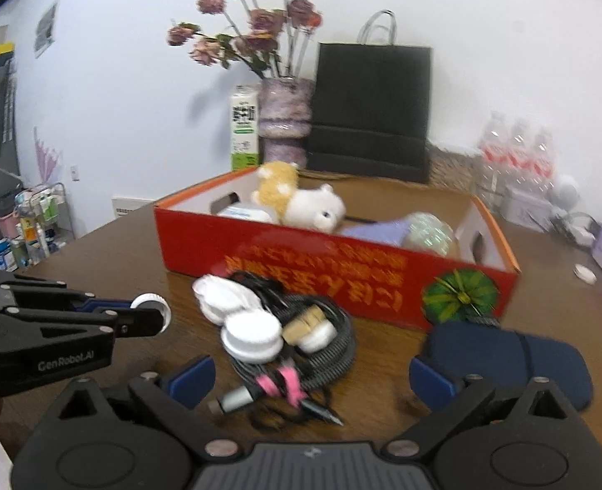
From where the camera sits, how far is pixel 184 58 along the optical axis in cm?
83.7

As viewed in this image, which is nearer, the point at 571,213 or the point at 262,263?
the point at 262,263

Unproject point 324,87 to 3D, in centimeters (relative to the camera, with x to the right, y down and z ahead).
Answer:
(4.7, -34.8, 61.7)

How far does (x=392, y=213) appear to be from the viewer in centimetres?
42.9

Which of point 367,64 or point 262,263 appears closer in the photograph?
point 262,263

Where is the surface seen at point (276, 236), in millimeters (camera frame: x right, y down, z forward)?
(-20, -7, 243)

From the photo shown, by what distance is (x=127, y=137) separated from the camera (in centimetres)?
105.6

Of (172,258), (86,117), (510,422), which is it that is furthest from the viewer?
(86,117)

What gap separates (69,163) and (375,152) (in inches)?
62.70

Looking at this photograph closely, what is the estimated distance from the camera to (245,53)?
0.641 meters

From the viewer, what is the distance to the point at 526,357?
6.21 inches

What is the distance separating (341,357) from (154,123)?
110.4 centimetres

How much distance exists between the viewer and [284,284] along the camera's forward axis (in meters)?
0.260

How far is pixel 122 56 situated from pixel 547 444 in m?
1.424

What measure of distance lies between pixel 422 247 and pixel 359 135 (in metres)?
0.389

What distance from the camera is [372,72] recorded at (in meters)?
0.564

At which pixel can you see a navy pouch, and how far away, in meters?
(513,358), 0.160 meters

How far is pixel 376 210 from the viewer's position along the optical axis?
1.433ft
